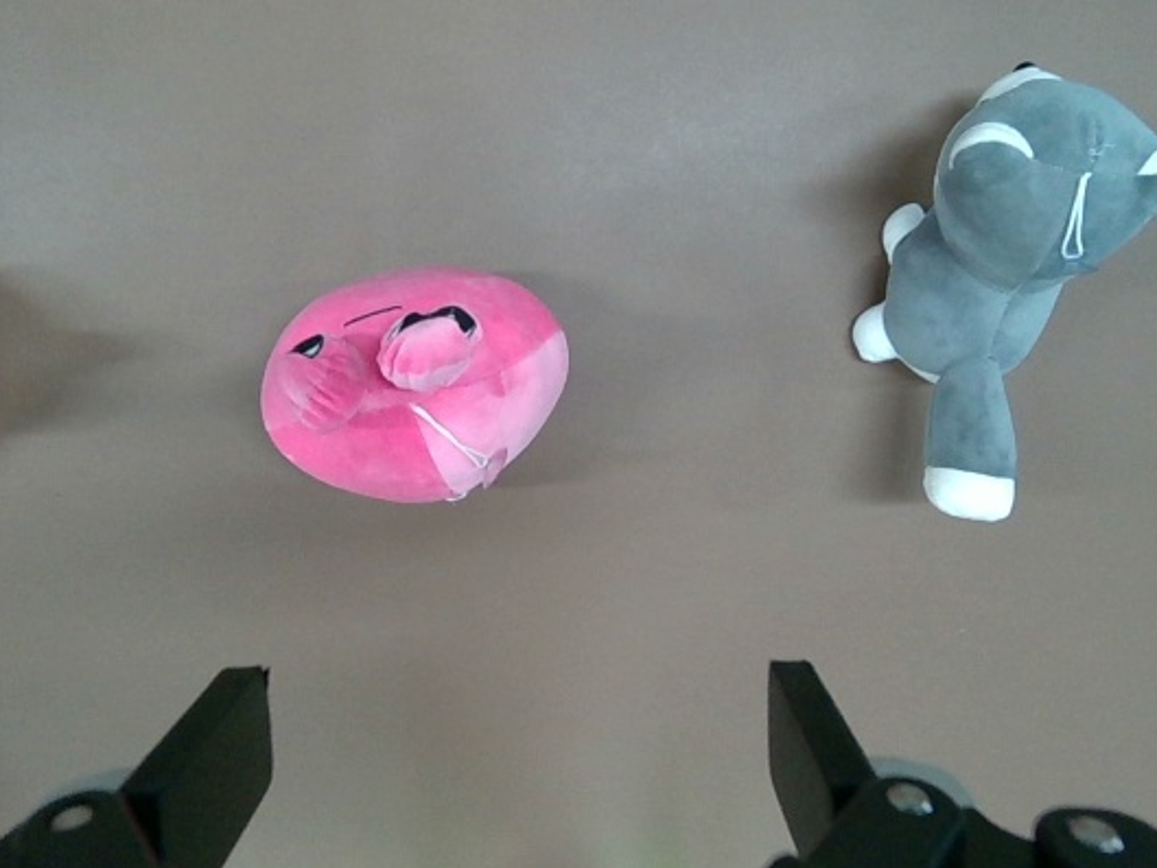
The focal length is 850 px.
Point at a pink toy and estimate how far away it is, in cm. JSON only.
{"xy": [412, 379], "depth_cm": 41.9}
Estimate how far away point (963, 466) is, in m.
0.51
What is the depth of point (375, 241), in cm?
59.5
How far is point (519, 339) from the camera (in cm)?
49.2
